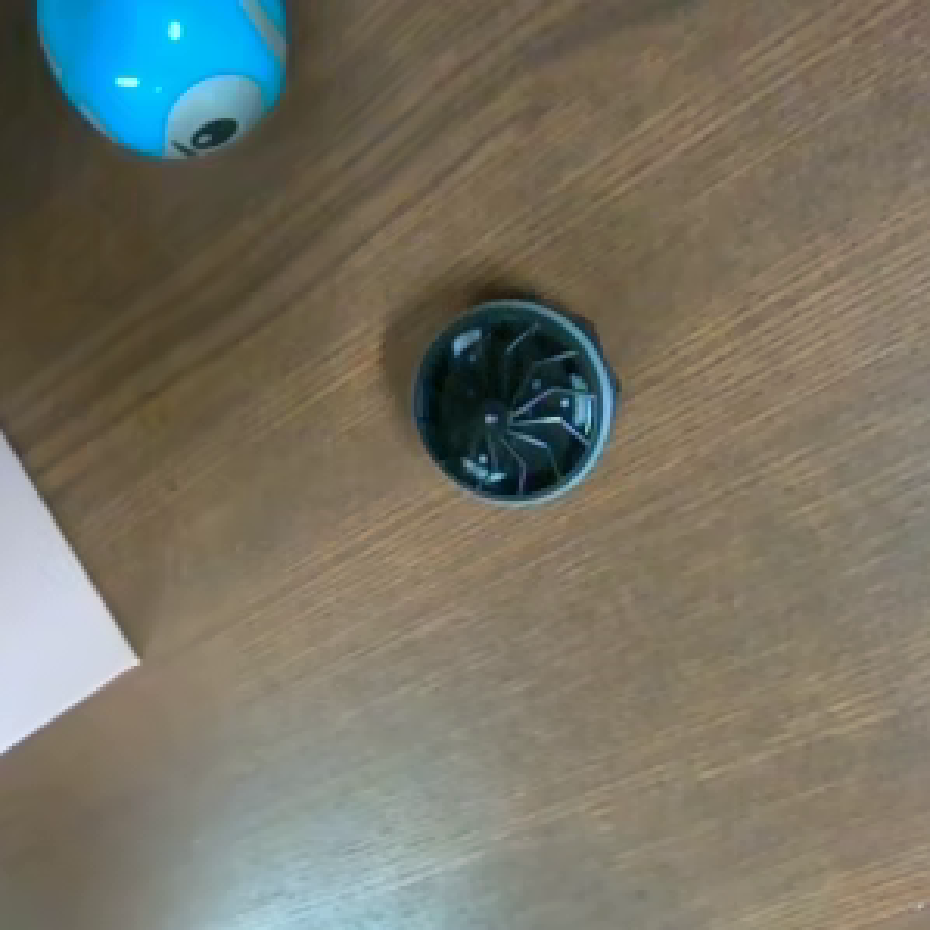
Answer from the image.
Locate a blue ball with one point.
(163, 57)
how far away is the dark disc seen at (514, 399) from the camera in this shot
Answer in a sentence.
That's 25.4 centimetres.
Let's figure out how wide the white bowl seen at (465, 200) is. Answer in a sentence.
This image doesn't seem to have a white bowl in it.
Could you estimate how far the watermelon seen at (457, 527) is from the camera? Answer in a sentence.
No watermelon in view, so I can't say.
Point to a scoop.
I'd need a view that shows the scoop, and this one doesn't.
